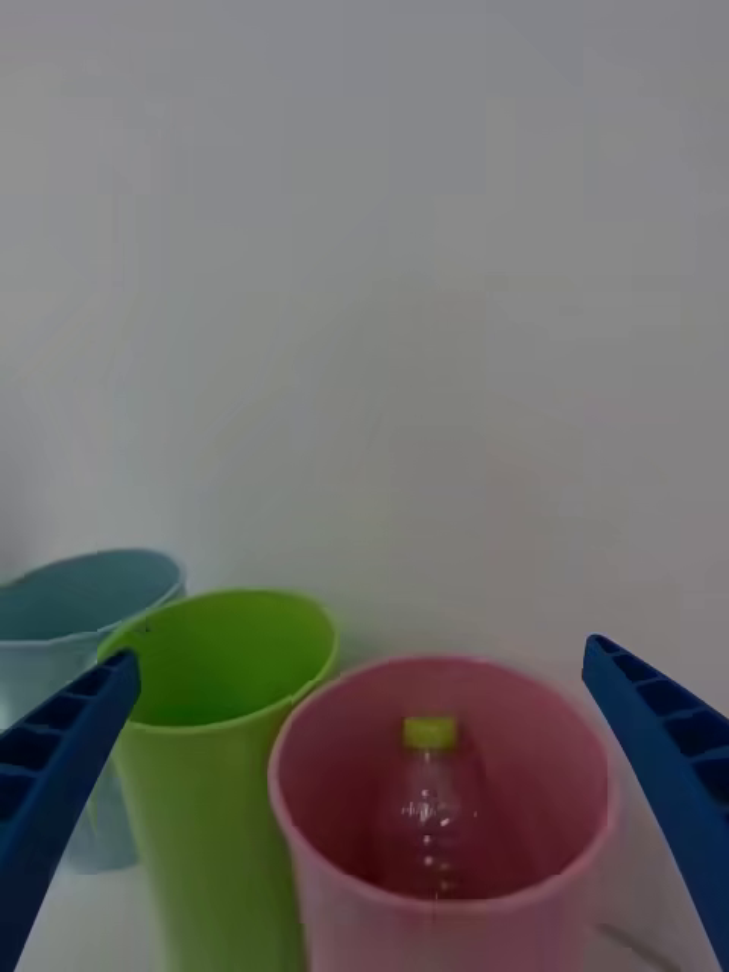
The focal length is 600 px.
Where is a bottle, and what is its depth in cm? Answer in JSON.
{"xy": [429, 828], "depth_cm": 34.8}
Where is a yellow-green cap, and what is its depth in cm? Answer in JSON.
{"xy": [413, 731], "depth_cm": 35.8}
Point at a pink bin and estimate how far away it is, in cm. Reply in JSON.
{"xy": [325, 778], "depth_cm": 34.0}
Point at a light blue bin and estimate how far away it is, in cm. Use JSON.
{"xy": [49, 626], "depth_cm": 53.0}
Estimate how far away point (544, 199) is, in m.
0.35
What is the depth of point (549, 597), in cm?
40.5
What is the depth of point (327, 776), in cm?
34.1
